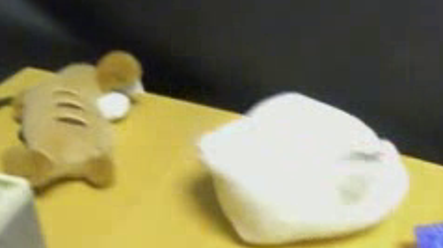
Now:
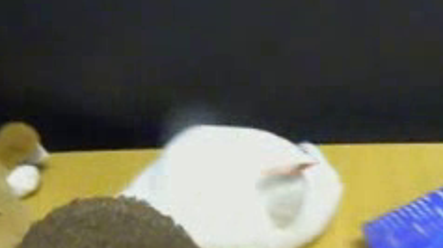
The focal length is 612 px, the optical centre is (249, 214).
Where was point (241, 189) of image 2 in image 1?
[320, 158]
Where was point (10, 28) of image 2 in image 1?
out of view
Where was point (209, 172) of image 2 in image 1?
[292, 137]
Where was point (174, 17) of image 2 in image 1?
[300, 1]
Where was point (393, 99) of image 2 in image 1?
out of view
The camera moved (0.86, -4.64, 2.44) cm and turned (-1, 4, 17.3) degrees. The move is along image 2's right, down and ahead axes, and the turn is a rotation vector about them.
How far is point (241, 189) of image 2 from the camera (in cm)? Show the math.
Match in image 1: (320, 158)
Lens distortion: too large to triangulate
Depth ≈ 49.0 cm
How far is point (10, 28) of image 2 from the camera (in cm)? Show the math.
Match in image 1: out of view, so can't triangulate
Depth ≈ 69.5 cm
